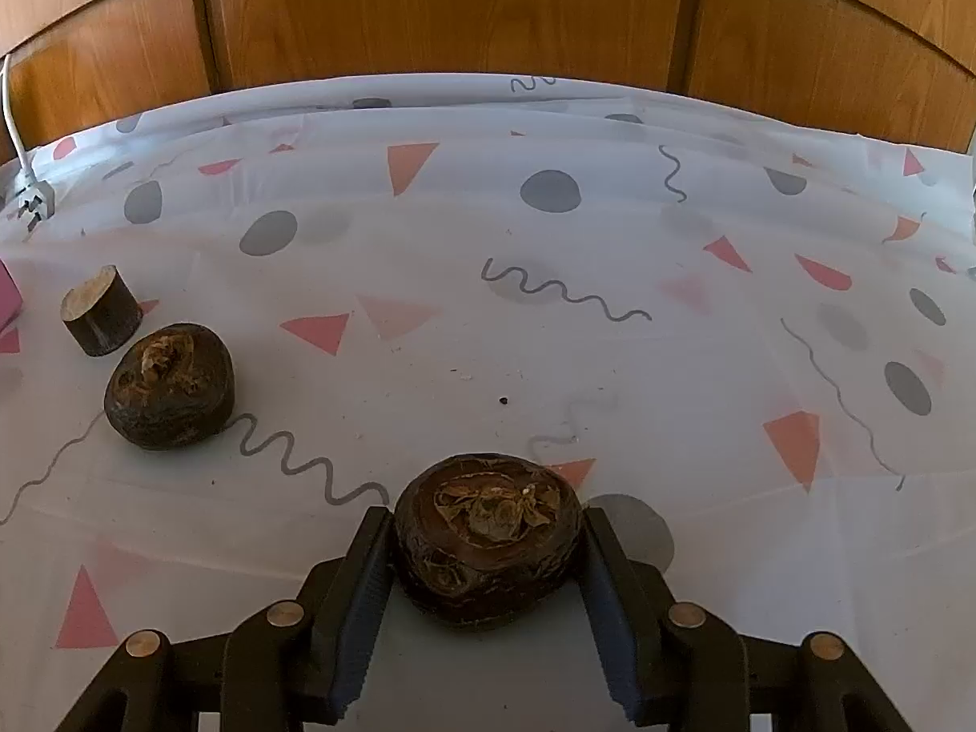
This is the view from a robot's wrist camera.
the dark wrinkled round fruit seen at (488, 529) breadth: 4 centimetres
